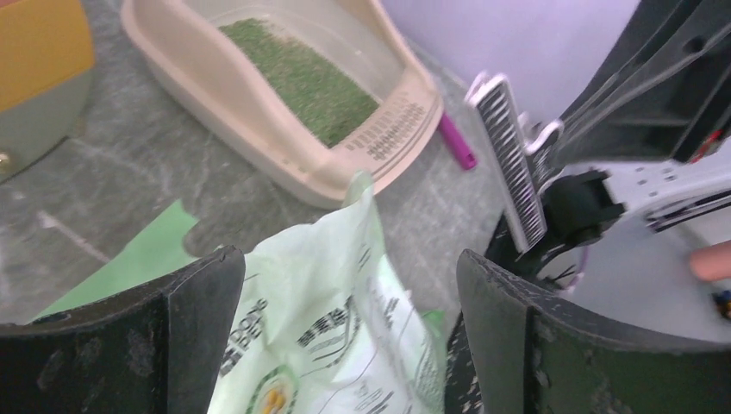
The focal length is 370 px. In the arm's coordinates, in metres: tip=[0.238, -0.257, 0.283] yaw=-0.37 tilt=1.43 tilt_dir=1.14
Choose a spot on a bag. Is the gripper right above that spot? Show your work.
Bag: at (336, 351)
Spot straight below the gripper: (292, 316)
Offset right in the image ≈ 0.035 m
Offset up in the image ≈ -0.016 m
Image right, in the arm's axes = (cos(yaw), sin(yaw)) = (cos(-0.37), sin(-0.37)) = (0.932, -0.362)
Image up, in the arm's axes = (-sin(yaw), cos(yaw)) = (0.362, 0.932)
Move = offset right × image right + offset up × image up = 0.035 × (0.932, -0.362) + (-0.016) × (0.362, 0.932) = (0.027, -0.028) m
New position = tip + move = (0.238, -0.257) + (0.027, -0.028) = (0.265, -0.285) m
Length of the move = √(0.027² + (-0.028)²) = 0.039 m
Lined up (within 0.02 m)? 0.039 ≥ 0.02, so no
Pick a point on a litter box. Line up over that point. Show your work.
Litter box: at (206, 72)
Spot straight below the gripper: (292, 316)
Offset right in the image ≈ -0.102 m
Offset up in the image ≈ 0.243 m
Image right, in the arm's axes = (cos(yaw), sin(yaw)) = (cos(-0.37), sin(-0.37)) = (0.932, -0.362)
Image up, in the arm's axes = (-sin(yaw), cos(yaw)) = (0.362, 0.932)
Move = offset right × image right + offset up × image up = -0.102 × (0.932, -0.362) + 0.243 × (0.362, 0.932) = (-0.007, 0.263) m
New position = tip + move = (0.238, -0.257) + (-0.007, 0.263) = (0.231, 0.006) m
Length of the move = √((-0.007)² + 0.263²) = 0.263 m
Lined up to begin with (within 0.02 m)? 0.263 ≥ 0.02, so no
